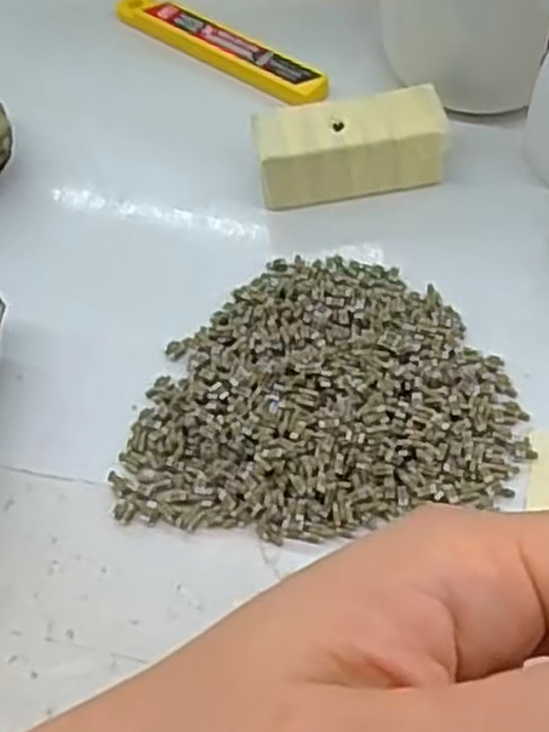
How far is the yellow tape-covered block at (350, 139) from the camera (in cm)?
30.8
